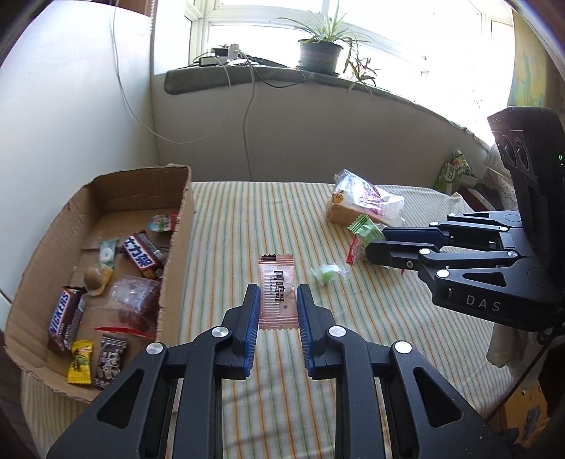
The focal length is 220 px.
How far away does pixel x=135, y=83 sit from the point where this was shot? Approximately 14.2 inches.
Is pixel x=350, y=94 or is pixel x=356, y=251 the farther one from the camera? Pixel x=350, y=94.
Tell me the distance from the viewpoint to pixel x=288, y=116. Approximately 22.9 inches.
